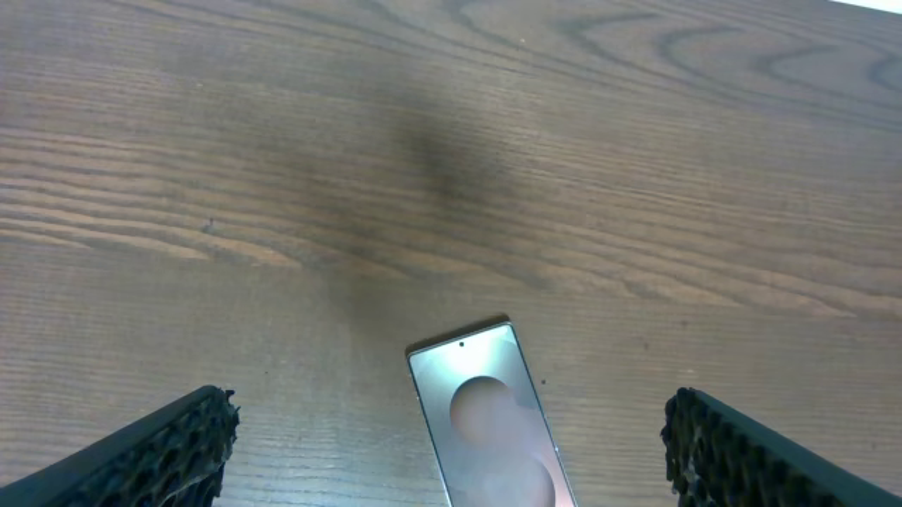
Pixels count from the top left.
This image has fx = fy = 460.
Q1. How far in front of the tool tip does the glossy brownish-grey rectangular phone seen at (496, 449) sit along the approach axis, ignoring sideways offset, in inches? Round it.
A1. About 5 in

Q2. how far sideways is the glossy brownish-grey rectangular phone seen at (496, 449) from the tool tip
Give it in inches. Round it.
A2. 1 in to the right

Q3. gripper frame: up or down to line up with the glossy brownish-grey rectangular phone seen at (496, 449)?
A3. Down

